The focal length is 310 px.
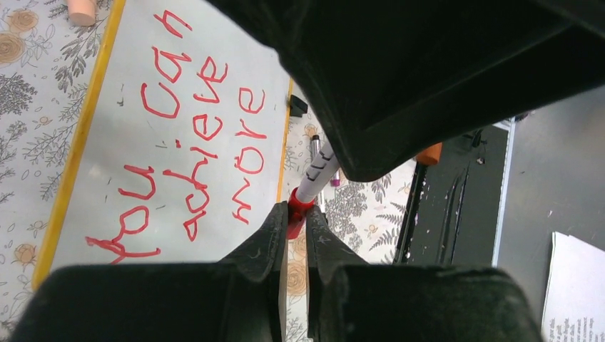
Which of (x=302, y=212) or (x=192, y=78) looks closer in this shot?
(x=302, y=212)

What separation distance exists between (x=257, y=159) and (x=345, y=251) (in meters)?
0.245

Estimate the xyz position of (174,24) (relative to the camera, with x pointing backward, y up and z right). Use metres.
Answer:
(-0.241, 0.119, -0.103)

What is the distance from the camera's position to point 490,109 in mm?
73

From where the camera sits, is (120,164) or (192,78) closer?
(120,164)

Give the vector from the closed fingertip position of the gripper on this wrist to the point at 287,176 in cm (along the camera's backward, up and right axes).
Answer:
(-23.4, 1.6, -1.8)

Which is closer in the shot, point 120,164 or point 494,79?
point 494,79

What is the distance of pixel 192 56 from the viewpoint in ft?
0.841

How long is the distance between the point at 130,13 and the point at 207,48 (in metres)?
0.068

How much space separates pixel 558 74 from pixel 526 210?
474mm

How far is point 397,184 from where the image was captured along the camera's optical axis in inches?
16.17

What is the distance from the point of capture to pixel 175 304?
31 millimetres

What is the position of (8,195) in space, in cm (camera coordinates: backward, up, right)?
(-31.7, -2.2, -30.9)

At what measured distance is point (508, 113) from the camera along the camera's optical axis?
0.230ft

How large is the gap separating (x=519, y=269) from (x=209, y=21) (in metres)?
0.486

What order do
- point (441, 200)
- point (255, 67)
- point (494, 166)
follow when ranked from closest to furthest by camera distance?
point (255, 67)
point (441, 200)
point (494, 166)

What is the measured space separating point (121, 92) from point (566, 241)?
577 mm

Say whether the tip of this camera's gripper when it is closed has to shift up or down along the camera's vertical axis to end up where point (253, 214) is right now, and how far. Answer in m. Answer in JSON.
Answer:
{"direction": "down", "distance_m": 0.023}

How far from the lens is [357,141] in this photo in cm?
8.9

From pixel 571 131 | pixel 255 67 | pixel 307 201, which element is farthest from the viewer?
pixel 571 131

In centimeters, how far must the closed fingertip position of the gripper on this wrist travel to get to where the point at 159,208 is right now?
12.7

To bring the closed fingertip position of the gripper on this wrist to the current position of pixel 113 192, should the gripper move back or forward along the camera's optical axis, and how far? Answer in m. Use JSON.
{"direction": "forward", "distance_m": 0.046}

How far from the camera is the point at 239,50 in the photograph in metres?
0.306

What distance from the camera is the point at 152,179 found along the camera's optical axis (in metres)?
0.219

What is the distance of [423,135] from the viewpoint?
0.091 metres

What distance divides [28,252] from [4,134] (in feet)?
0.434

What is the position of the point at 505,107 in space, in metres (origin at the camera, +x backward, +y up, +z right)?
(-0.070, 0.015, 0.046)
